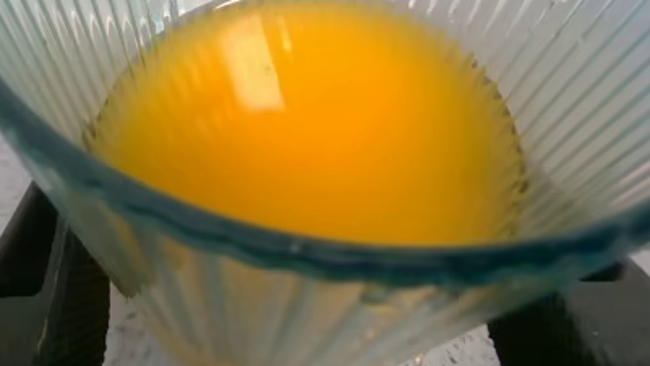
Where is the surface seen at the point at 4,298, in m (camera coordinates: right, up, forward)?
(-0.046, -0.017, 0.070)

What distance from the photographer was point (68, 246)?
3.08 inches

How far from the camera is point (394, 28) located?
12.6 cm

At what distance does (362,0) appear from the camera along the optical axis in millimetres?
129

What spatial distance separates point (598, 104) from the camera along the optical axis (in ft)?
0.32

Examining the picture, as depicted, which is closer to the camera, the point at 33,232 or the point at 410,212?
the point at 33,232

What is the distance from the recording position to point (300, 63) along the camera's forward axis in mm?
120

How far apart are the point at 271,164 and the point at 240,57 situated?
2.8 centimetres

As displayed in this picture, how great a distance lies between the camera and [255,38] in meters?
0.12

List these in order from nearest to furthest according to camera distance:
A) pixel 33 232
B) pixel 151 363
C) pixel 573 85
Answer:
pixel 33 232 → pixel 573 85 → pixel 151 363

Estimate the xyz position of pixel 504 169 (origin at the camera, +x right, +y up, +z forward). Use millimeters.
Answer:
(35, 3, 112)

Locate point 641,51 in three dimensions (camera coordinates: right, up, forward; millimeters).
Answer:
(50, 21, 90)

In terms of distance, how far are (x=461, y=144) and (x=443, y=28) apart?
0.03 m

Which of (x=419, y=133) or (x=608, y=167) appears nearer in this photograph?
(x=608, y=167)

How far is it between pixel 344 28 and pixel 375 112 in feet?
0.08

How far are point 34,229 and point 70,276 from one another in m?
0.01

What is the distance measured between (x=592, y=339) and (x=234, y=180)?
6.5 centimetres

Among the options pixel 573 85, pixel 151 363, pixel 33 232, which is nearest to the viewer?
pixel 33 232

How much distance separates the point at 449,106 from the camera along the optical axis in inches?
4.65

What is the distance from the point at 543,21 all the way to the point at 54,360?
10.5 cm

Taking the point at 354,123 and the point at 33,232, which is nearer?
the point at 33,232

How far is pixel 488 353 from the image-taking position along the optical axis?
0.23 metres

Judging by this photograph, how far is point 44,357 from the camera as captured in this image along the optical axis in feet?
0.22
